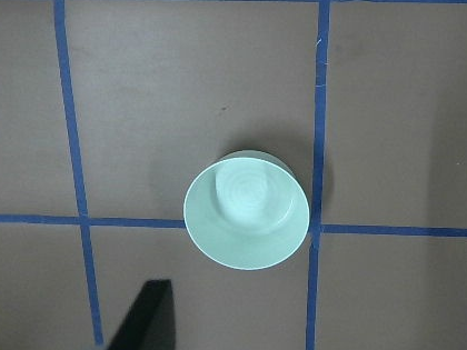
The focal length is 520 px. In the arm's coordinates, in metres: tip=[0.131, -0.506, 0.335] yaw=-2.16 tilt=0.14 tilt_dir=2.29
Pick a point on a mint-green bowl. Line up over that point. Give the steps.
Mint-green bowl: at (246, 207)
Spot straight below the gripper: (316, 79)
Offset right in the image ≈ -0.074 m
Offset up in the image ≈ -0.134 m
Image right, in the arm's axes = (cos(yaw), sin(yaw)) = (cos(-2.16), sin(-2.16)) = (-0.556, -0.831)
Image up, in the arm's axes = (-sin(yaw), cos(yaw)) = (0.831, -0.556)
Move = offset right · image right + offset up · image up = -0.074 · (-0.556, -0.831) + (-0.134) · (0.831, -0.556) = (-0.070, 0.136) m
Target = tip + move = (0.131, -0.506) + (-0.070, 0.136) = (0.061, -0.370) m
Distance to move = √((-0.070)² + 0.136²) = 0.153 m
Lined up to begin with (within 0.02 m)? 0.153 ≥ 0.02, so no
